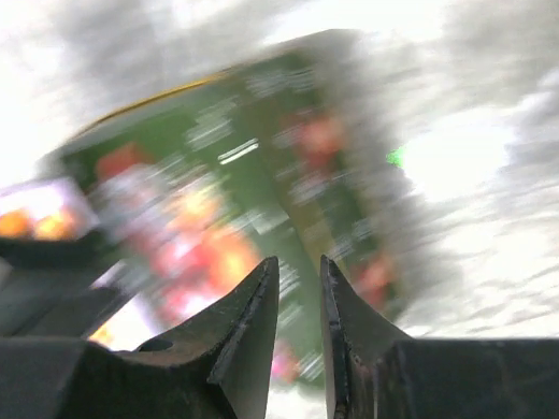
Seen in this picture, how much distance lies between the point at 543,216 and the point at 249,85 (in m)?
0.144

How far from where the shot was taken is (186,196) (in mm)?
216

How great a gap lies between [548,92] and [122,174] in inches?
8.24

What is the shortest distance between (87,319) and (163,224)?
0.202 ft

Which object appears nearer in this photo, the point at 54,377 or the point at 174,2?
the point at 54,377

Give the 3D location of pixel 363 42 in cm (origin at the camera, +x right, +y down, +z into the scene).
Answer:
(3.9, -7.7, 19.3)

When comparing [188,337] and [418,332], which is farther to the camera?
[418,332]

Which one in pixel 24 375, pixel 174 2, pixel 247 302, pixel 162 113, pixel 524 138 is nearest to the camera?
pixel 24 375

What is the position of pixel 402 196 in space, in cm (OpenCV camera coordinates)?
(6.6, -0.7, 22.1)

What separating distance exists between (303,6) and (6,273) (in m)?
0.185

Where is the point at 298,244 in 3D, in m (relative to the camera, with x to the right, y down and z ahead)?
(0.009, 0.016, 0.194)

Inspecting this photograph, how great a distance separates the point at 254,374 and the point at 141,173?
0.145 meters

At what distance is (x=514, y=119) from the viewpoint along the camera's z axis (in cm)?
17.2

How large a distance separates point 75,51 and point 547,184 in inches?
12.35

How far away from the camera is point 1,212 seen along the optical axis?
56.3 centimetres

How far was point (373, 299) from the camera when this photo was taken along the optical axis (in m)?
0.226

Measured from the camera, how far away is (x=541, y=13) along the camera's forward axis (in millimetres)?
149

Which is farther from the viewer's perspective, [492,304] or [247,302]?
[492,304]

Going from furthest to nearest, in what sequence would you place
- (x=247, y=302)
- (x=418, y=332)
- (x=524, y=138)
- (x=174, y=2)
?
(x=418, y=332)
(x=174, y=2)
(x=524, y=138)
(x=247, y=302)

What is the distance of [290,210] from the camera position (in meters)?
0.190

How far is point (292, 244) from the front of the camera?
0.639 feet

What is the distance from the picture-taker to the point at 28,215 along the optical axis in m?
0.478

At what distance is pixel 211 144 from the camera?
0.188 metres
